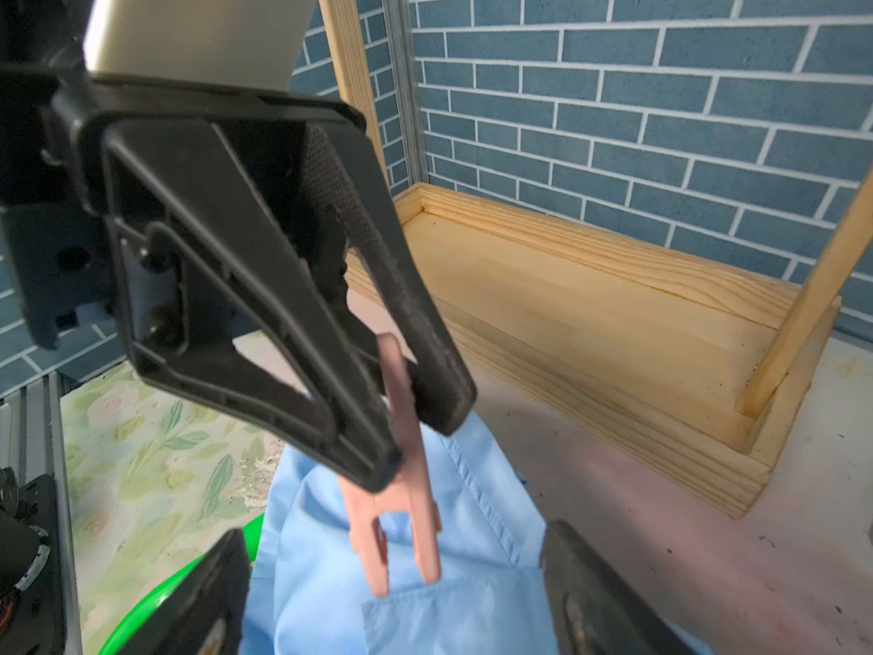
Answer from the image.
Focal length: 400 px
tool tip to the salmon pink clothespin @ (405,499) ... 0.011 m
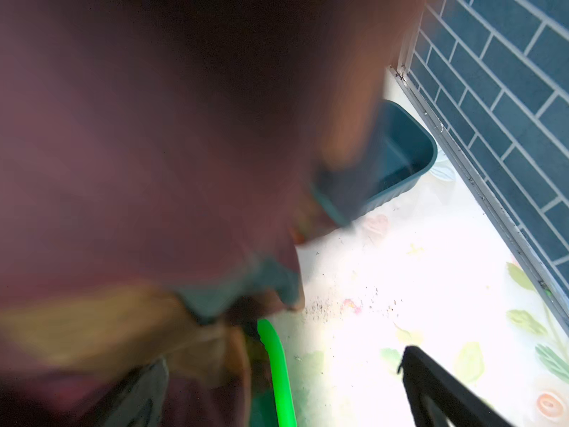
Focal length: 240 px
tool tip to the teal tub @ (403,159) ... 0.437 m
